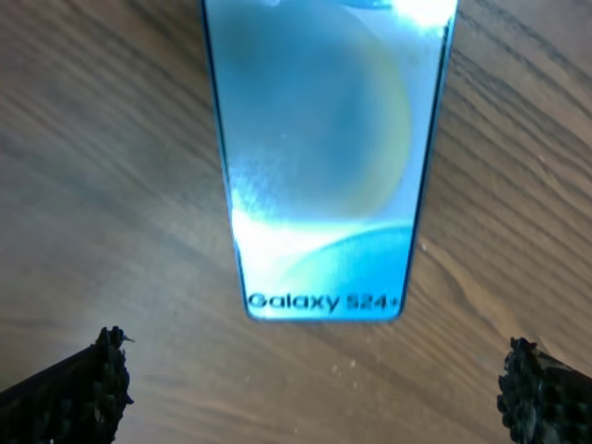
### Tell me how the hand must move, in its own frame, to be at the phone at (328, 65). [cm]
The fingertips need to go 0 cm to the right, 6 cm up and 7 cm forward.

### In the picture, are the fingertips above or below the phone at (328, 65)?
In the picture, the fingertips are below the phone at (328, 65).

